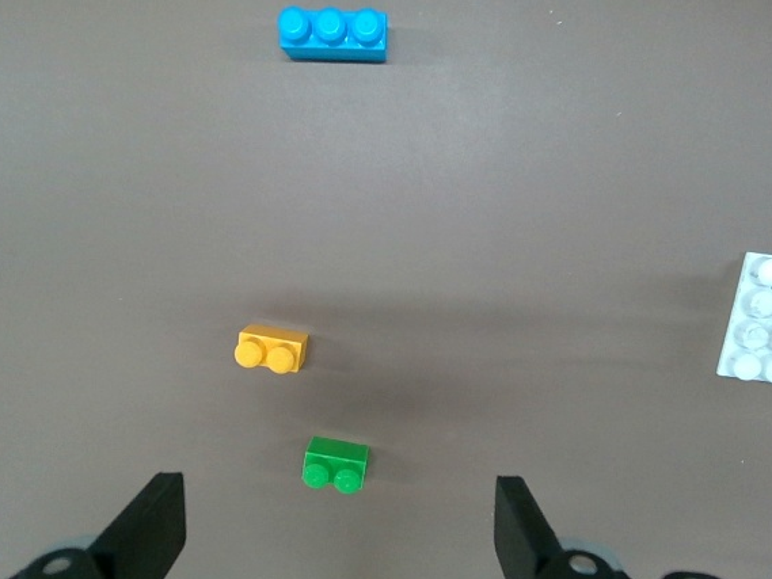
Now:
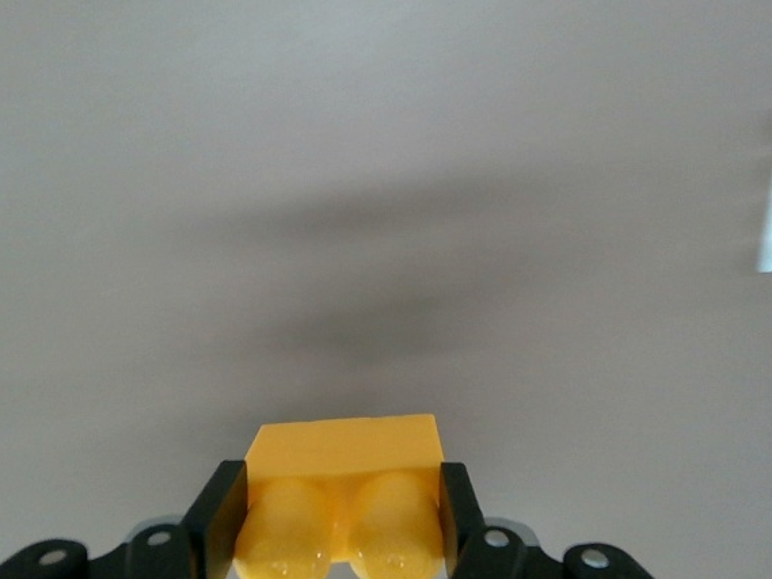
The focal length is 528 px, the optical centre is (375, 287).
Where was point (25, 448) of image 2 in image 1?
[146, 394]
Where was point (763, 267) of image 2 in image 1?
[718, 371]
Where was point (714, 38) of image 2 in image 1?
[692, 208]
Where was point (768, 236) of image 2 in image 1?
[719, 351]
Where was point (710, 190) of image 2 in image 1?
[680, 309]
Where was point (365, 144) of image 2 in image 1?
[449, 229]
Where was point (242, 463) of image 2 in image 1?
on the gripper
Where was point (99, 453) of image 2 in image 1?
[198, 411]
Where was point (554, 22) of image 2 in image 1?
[588, 177]
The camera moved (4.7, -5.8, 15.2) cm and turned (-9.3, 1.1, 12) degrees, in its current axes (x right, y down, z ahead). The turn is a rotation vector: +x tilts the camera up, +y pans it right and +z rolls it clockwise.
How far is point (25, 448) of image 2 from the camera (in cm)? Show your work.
Match in image 1: (146, 394)
Lens distortion: small
Without the rotation = (146, 394) rotated by (9.3, -1.1, -12) degrees = (158, 353)
Disparity in x = 158 - 25 = 133 px
Pixels from centre = 158 - 375 = -217 px
Depth = (focal length * move right - pixels from centre * move ahead) / disparity = (528 * 4.7 - (-217) * 15.2) / 133 = (2481.6 - (-3298.4)) / 133 = 5780 / 133 = 43.5 cm
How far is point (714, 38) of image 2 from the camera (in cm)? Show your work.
Match in image 1: (692, 208)
Lens distortion: small
Without the rotation = (692, 208) rotated by (9.3, -1.1, -12) degrees = (660, 52)
Disparity in x = 660 - 714 = -54 px
Pixels from centre = 660 - 375 = 285 px
Depth = (focal length * move right - pixels from centre * move ahead) / disparity = (528 * 4.7 - 285 * 15.2) / (-54) = (2481.6 - 4332) / (-54) = -1850.4 / (-54) = 34.3 cm
